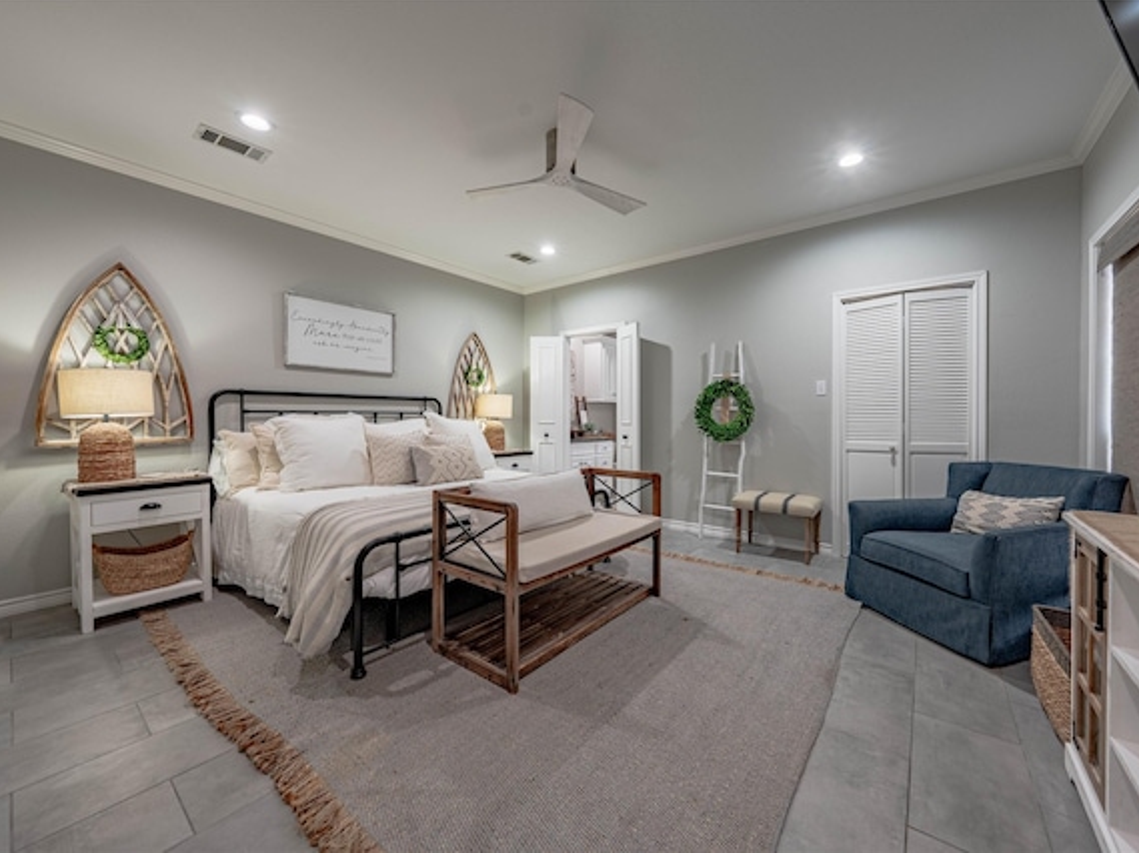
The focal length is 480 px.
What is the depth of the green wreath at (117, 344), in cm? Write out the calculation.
Edges: (91, 344), (150, 344)
Real span ≈ 35.4 cm
Apparent span = 150 - 91 = 59 px
Depth = focal length * real span / apparent span = 480 * 35.4 / 59 = 288.0 cm
